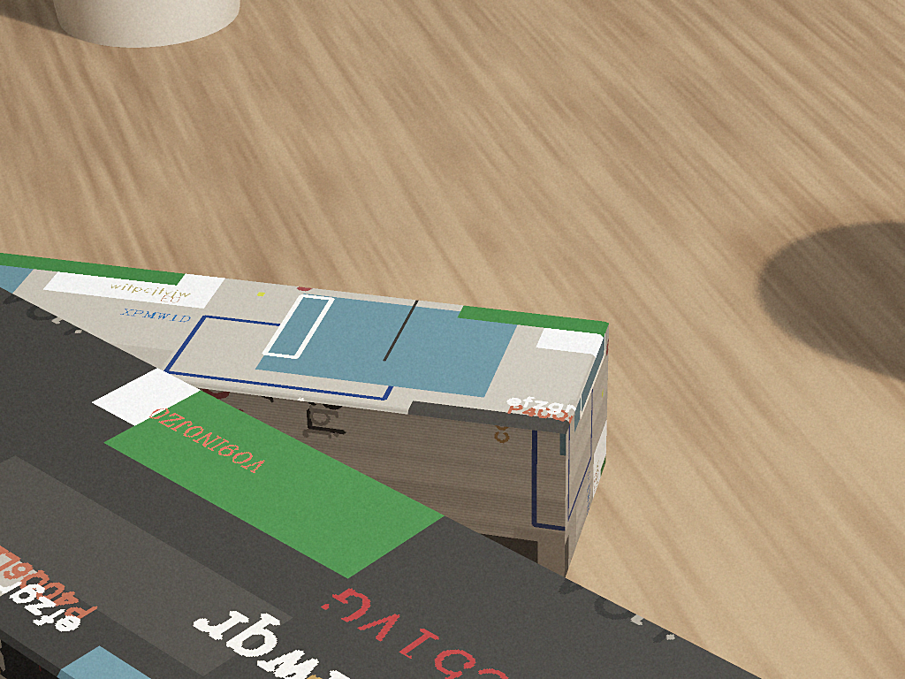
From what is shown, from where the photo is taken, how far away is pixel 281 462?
333 mm

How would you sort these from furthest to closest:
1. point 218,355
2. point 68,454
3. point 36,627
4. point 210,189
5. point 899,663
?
point 210,189 → point 218,355 → point 899,663 → point 68,454 → point 36,627

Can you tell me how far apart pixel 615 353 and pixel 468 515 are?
0.314 ft

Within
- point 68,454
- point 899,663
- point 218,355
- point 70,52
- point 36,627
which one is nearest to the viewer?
point 36,627

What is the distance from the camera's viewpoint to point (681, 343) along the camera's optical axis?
1.750 ft

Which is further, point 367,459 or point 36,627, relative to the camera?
point 367,459

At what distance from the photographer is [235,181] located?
615 mm

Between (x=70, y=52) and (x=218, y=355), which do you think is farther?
(x=70, y=52)

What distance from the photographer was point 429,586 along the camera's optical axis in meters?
0.306

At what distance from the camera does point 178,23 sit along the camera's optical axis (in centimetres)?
69.8

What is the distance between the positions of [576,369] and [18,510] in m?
0.158

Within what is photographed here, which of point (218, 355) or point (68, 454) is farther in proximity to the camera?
point (218, 355)

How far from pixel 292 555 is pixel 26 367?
7.2 centimetres

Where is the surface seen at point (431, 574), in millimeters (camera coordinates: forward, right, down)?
(308, -3, 33)

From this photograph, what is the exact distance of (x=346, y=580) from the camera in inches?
12.10

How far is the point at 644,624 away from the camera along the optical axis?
11.72 inches

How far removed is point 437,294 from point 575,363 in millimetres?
109

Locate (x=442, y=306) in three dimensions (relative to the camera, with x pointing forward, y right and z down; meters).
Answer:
(0.475, -0.002, -0.007)

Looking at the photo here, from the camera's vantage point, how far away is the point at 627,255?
573mm

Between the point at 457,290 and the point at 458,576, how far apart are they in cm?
25.5

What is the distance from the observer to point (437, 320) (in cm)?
47.0

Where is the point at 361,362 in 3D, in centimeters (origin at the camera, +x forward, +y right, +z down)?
(45.5, -1.9, 0.5)

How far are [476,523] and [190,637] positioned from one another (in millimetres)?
157
